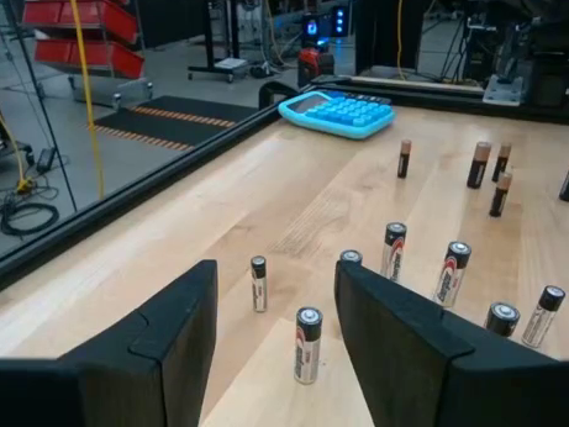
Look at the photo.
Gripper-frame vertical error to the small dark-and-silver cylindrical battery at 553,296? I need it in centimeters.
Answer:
7.3 centimetres down
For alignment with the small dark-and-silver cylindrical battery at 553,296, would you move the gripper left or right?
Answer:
right
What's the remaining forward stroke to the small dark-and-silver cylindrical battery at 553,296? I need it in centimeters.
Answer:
10.6 centimetres
